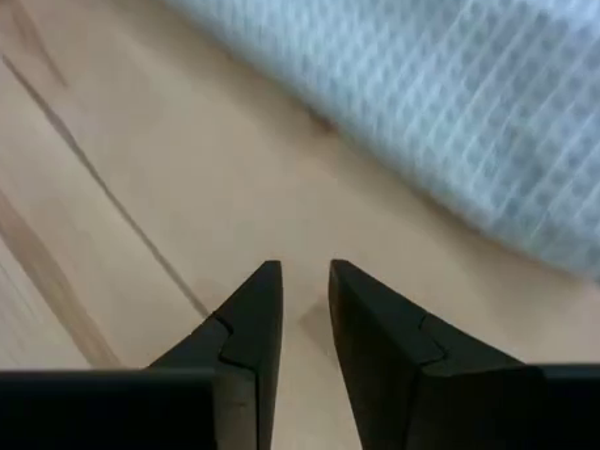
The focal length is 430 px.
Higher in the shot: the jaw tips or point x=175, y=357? the jaw tips
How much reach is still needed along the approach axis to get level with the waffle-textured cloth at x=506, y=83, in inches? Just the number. 2
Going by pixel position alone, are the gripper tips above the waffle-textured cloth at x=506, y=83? no
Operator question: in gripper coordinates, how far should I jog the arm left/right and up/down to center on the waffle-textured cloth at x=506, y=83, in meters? right 0.07, then up 0.05
